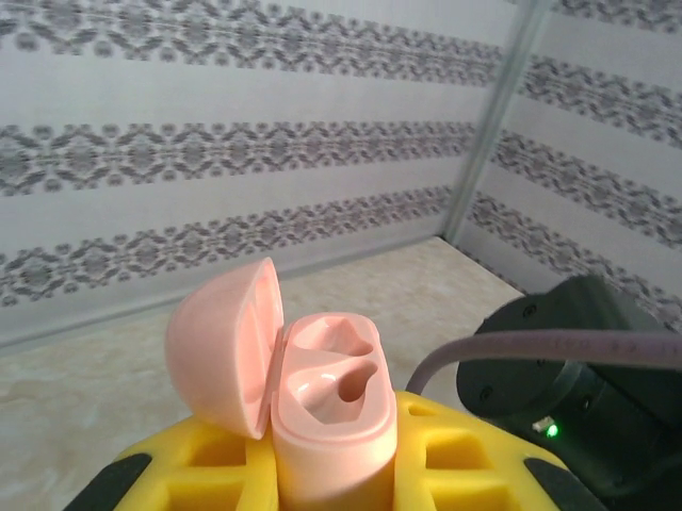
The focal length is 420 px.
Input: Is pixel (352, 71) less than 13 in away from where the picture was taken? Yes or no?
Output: no
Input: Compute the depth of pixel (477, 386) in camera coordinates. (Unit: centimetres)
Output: About 16.8 cm from the camera.
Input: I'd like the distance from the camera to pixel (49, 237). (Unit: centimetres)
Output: Roughly 45.4 cm.
